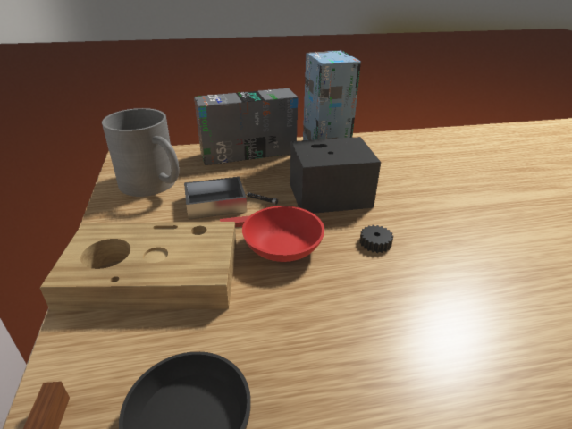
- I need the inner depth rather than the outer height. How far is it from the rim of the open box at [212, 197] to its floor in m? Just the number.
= 0.018
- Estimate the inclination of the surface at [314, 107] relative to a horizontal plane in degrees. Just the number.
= 90
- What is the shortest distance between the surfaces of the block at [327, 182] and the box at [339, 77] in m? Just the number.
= 0.033
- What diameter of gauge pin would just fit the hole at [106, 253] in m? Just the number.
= 0.045
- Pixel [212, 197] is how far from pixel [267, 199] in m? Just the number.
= 0.073
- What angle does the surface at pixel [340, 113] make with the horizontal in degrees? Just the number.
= 90
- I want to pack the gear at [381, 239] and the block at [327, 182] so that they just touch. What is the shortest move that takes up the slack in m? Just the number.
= 0.051
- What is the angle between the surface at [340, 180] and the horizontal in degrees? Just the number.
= 90
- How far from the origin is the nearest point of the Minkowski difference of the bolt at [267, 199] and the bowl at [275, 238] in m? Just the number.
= 0.043
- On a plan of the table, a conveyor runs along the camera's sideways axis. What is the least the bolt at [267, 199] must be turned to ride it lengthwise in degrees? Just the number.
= 24
